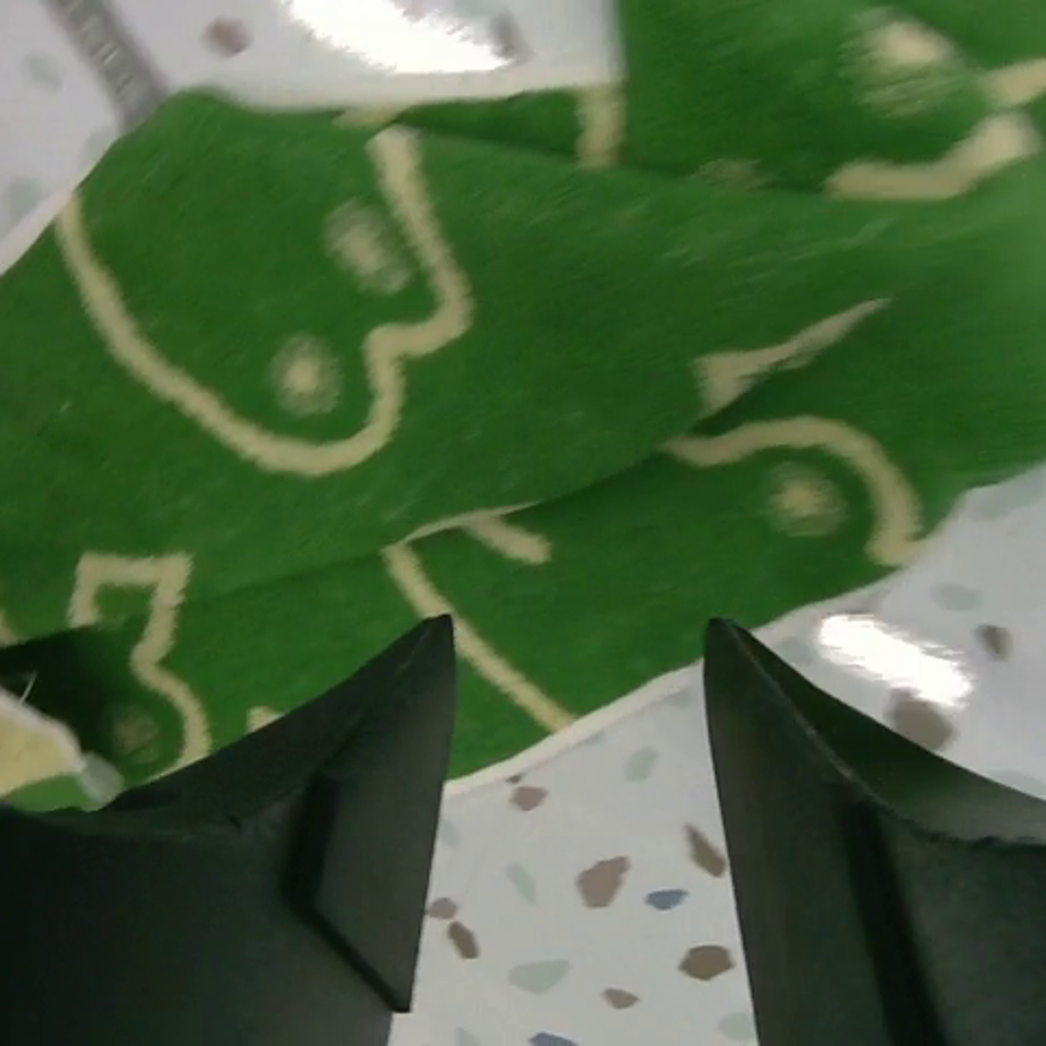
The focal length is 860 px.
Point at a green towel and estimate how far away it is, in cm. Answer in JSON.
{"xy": [591, 371], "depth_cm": 19.1}
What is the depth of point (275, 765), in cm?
8.3
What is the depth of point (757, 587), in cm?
21.4
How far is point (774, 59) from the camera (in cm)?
17.3
